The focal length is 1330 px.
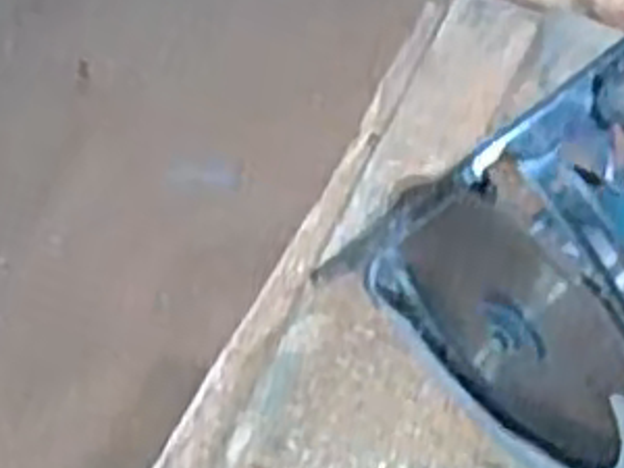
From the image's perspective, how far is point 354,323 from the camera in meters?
0.764

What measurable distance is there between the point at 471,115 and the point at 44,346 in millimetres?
1105

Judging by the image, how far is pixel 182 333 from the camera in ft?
5.811

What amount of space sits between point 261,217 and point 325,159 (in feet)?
0.373

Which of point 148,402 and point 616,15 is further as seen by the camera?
point 148,402

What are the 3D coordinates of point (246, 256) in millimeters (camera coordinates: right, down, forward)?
(-85, 30, 1765)

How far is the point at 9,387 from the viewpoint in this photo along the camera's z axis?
5.851 feet

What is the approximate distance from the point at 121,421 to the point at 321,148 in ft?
1.444

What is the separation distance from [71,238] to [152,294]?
0.128 m

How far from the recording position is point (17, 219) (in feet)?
5.878

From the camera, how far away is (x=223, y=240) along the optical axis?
176.8cm

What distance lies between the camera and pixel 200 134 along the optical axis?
1.784 meters

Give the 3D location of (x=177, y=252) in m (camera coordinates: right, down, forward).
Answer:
(-0.174, 0.025, 1.776)

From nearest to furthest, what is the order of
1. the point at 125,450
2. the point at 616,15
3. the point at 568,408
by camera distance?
the point at 568,408, the point at 616,15, the point at 125,450

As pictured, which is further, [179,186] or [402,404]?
[179,186]

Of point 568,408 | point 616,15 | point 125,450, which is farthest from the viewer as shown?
point 125,450

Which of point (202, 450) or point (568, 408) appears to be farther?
point (202, 450)

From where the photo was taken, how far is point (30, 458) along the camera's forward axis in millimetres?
1777

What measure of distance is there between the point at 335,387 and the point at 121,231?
106.6 centimetres

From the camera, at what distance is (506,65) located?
796 millimetres

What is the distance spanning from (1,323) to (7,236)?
114 mm

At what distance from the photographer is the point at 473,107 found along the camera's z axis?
0.794 metres

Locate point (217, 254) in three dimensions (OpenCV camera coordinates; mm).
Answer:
(-122, 28, 1769)
